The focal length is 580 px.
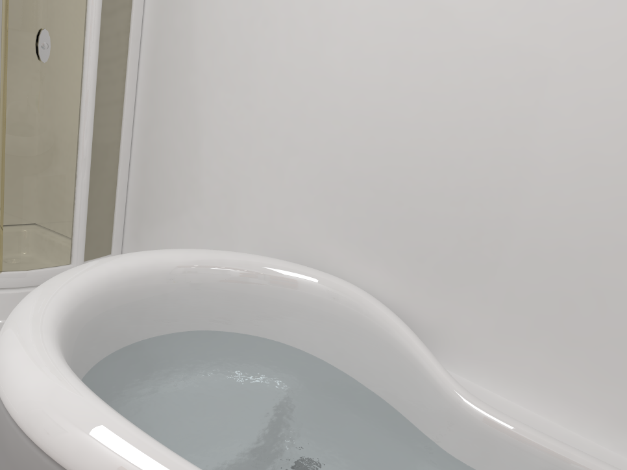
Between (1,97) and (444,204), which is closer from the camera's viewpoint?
(444,204)

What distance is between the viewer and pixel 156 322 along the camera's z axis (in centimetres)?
160

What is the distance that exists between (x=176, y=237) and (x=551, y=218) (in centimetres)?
140

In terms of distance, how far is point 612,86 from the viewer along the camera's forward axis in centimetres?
129

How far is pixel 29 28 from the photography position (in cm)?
187

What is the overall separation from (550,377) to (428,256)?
44cm

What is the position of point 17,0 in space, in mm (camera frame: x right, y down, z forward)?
(-944, -747, 1827)

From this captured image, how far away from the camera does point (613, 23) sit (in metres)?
1.27

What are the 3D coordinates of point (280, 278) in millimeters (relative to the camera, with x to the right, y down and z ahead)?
(-97, 127, 1696)

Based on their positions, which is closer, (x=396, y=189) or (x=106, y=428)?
(x=106, y=428)

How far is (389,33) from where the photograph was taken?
160 cm

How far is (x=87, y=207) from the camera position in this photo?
222 cm

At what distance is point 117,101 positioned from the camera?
2214mm

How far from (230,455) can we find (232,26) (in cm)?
138

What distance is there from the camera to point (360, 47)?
5.43ft

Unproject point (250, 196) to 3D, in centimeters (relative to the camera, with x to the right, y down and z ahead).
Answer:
(-22, -13, 199)

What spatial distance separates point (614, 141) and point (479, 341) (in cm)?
61

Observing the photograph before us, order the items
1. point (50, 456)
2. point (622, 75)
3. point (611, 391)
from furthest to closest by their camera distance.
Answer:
1. point (611, 391)
2. point (622, 75)
3. point (50, 456)

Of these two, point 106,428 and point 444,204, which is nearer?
point 106,428

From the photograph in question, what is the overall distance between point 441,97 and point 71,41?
1293 mm

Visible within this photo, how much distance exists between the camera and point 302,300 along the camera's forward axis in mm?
1687

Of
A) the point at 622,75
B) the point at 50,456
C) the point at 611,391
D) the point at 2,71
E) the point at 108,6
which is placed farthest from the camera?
the point at 108,6

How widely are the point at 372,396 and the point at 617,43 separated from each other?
1029mm
